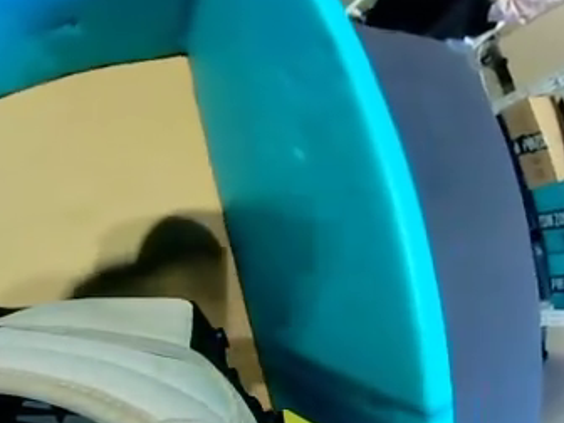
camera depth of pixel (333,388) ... 0.112 m
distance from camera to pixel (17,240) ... 0.154 m
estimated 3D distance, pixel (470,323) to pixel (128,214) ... 0.272 m
